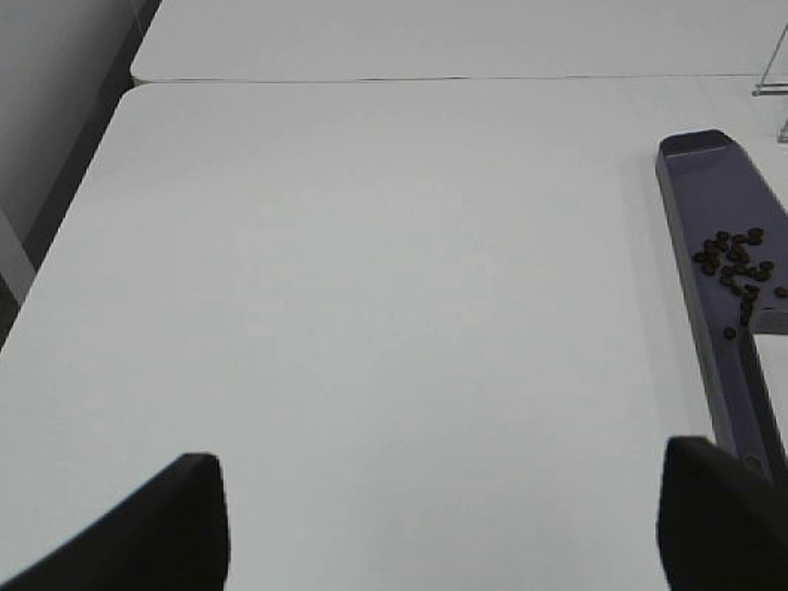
How much reach is still needed along the approach axis to get level with the beans @ x=736, y=267?
approx. 0.351m
What side-to-side motion aligns the claw with the beans @ x=736, y=267?
right by 0.200m
